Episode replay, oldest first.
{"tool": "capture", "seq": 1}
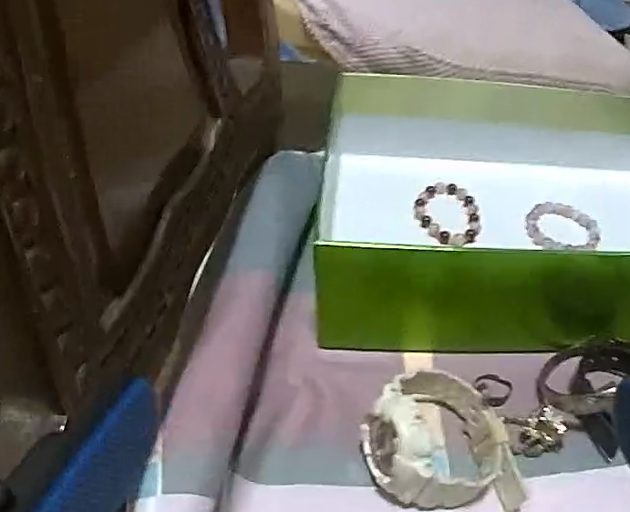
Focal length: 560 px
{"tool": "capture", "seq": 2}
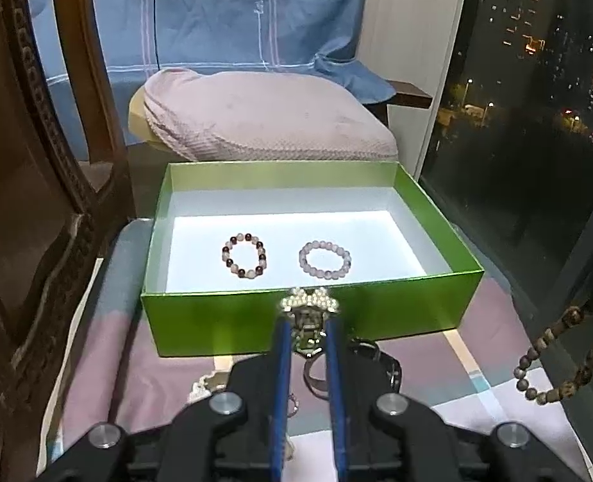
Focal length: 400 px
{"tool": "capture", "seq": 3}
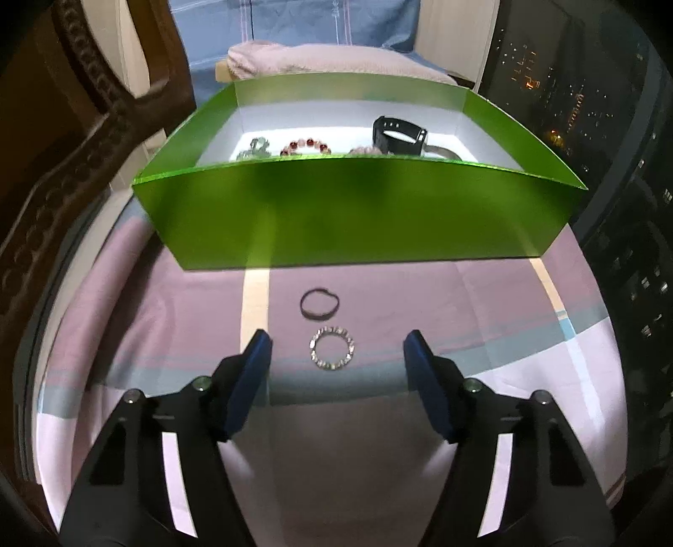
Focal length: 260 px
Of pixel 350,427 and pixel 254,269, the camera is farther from pixel 254,269.
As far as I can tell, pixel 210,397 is 2.8 inches from the camera.
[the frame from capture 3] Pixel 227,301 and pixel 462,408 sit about 5.0 inches from each other.
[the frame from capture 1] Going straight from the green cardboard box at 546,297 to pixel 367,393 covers 4.0 inches.
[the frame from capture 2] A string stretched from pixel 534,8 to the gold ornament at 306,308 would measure 44.7 inches.
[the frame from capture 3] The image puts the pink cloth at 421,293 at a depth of 5.7 inches.
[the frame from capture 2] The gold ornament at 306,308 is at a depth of 5.0 inches.
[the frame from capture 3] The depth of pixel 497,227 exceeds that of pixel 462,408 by 2.6 inches.
